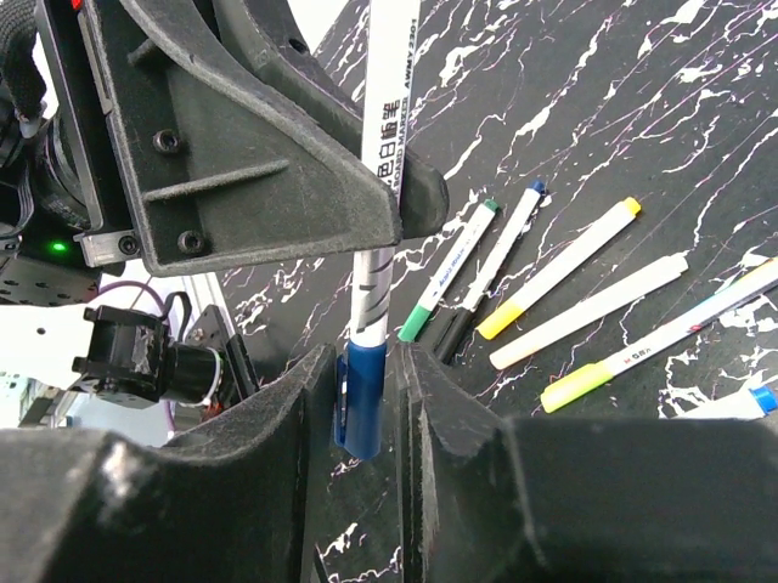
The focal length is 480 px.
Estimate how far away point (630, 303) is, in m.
0.269
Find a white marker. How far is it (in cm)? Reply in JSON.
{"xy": [665, 270], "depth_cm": 25.5}
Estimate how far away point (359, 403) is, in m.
0.138
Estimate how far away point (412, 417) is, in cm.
8.6
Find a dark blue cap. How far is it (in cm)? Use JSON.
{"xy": [760, 394], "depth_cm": 21.1}
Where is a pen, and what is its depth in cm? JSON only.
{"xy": [457, 324], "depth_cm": 33.0}
